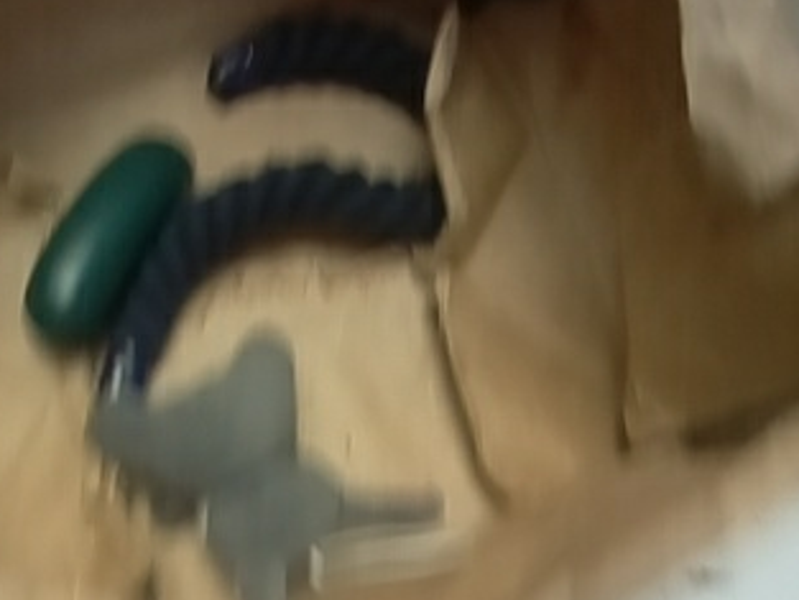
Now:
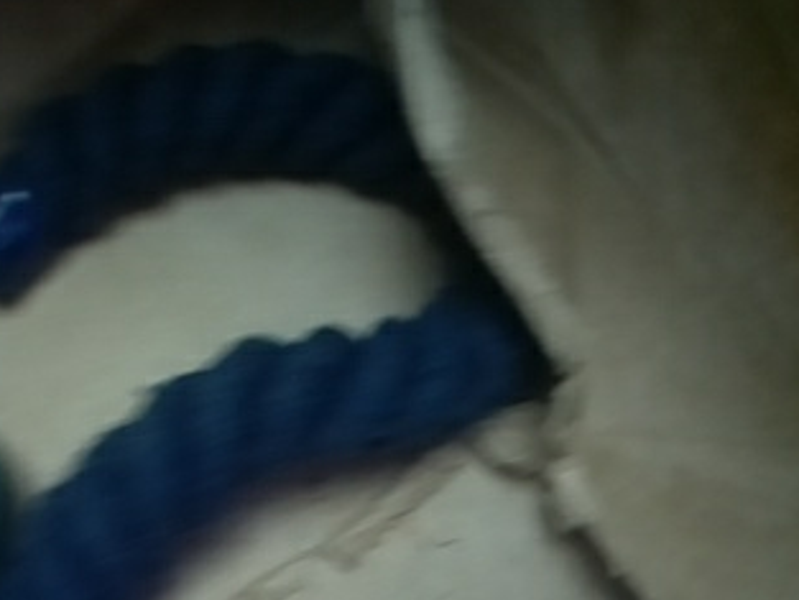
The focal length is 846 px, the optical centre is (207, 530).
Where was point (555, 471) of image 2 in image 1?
[436, 278]
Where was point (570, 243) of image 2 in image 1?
[503, 184]
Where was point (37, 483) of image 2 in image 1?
[204, 191]
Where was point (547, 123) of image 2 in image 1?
[519, 121]
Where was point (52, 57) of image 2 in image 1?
out of view
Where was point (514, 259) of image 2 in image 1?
[445, 162]
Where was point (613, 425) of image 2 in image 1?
[482, 276]
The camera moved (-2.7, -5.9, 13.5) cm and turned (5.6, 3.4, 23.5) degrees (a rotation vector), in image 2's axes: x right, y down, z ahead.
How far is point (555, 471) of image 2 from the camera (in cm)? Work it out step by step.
Same point in image 1: (436, 278)
Lens distortion: small
Without the rotation = (436, 278) rotated by (-5.6, -3.4, -23.5) degrees = (281, 309)
Disparity in x = 281 - 555 = -274 px
Pixels from centre = 281 - 207 = 74 px
Depth = (focal length * move right - pixels from centre * move ahead) / disparity = (846 * (-2.7) - 74 * 13.5) / (-274) = (-2284.2 - 999) / (-274) = -3283.2 / (-274) = 12.0 cm
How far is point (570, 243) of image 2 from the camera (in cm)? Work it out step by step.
Same point in image 1: (503, 184)
Lens distortion: too large to triangulate
Depth by eye: about 13.0 cm
